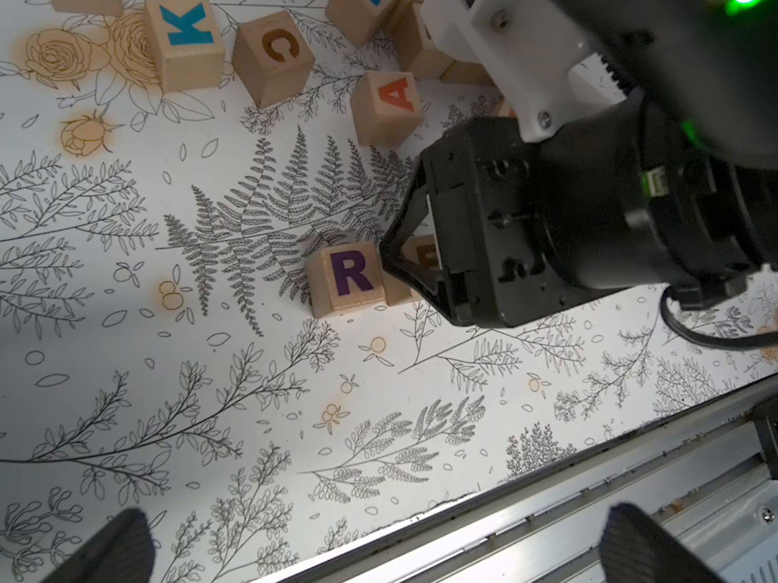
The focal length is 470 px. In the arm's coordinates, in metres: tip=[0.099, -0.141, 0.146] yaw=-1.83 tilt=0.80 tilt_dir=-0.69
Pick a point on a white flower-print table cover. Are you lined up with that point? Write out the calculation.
White flower-print table cover: pixel (13, 340)
Where the gripper would land if it went straight down: (254, 446)
Offset right in the image ≈ -0.100 m
Offset up in the image ≈ 0.043 m
Image right, in the arm's axes = (cos(yaw), sin(yaw)) = (cos(-1.83), sin(-1.83)) = (-0.256, -0.967)
Image up, in the arm's axes = (-sin(yaw), cos(yaw)) = (0.967, -0.256)
Move = offset right × image right + offset up × image up = -0.100 × (-0.256, -0.967) + 0.043 × (0.967, -0.256) = (0.067, 0.086) m
Target = tip + move = (0.099, -0.141) + (0.067, 0.086) = (0.166, -0.055) m
Length of the move = √(0.067² + 0.086²) = 0.109 m
Lined up (within 0.02 m)? 0.109 ≥ 0.02, so no
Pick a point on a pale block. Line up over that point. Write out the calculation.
Pale block: pixel (183, 32)
Where the gripper would land if it went straight down: (254, 446)
Offset right in the image ≈ -0.048 m
Offset up in the image ≈ 0.177 m
Image right, in the arm's axes = (cos(yaw), sin(yaw)) = (cos(-1.83), sin(-1.83)) = (-0.256, -0.967)
Image up, in the arm's axes = (-sin(yaw), cos(yaw)) = (0.967, -0.256)
Move = offset right × image right + offset up × image up = -0.048 × (-0.256, -0.967) + 0.177 × (0.967, -0.256) = (0.183, 0.001) m
Target = tip + move = (0.099, -0.141) + (0.183, 0.001) = (0.282, -0.140) m
Length of the move = √(0.183² + 0.001²) = 0.183 m
Lined up to begin with (within 0.02 m)? 0.183 ≥ 0.02, so no
